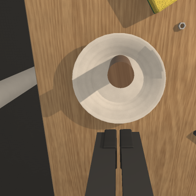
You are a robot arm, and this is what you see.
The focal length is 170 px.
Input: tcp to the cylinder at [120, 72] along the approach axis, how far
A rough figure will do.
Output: About 4 in, forward only.
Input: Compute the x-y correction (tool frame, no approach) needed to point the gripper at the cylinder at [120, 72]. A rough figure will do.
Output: Go 0 in right and 1 in up.
